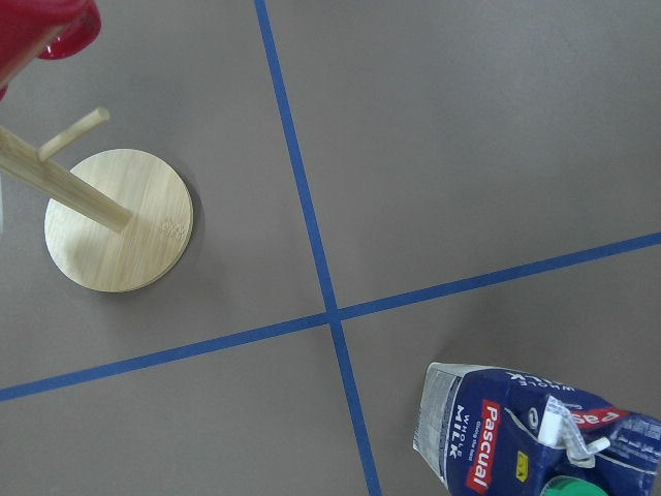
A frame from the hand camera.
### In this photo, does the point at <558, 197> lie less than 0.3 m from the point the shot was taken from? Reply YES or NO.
NO

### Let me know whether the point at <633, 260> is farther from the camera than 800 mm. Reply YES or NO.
NO

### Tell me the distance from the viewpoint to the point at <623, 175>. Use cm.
About 43.2 cm

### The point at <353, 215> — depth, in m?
About 0.427 m

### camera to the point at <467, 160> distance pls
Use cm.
About 43.6 cm

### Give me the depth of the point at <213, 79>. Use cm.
About 45.3 cm

